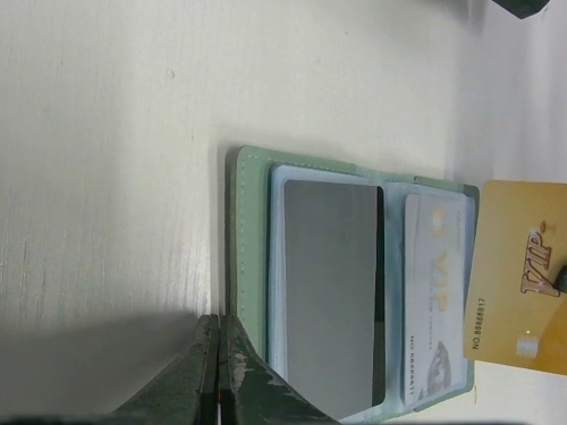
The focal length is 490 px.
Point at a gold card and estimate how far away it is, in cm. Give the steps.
Position in the image: (548, 221)
Edges: (524, 367), (553, 183)
Size in the image = √((553 − 524)² + (367 − 183)²) = 186 px
True size ≈ 8.4 cm
Distance from the camera = focal length × true size / size in the image = 490 × 8.4 / 186 = 22.1 cm
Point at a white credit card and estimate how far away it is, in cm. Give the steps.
Position in the image: (433, 368)
Edges: (434, 194), (434, 399)
Size in the image = 399 − 194 = 205 px
True size ≈ 8.9 cm
Distance from the camera = focal length × true size / size in the image = 490 × 8.9 / 205 = 21.3 cm
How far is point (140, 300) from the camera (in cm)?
13.7
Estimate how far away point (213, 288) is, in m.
0.152
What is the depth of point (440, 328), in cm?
21.5
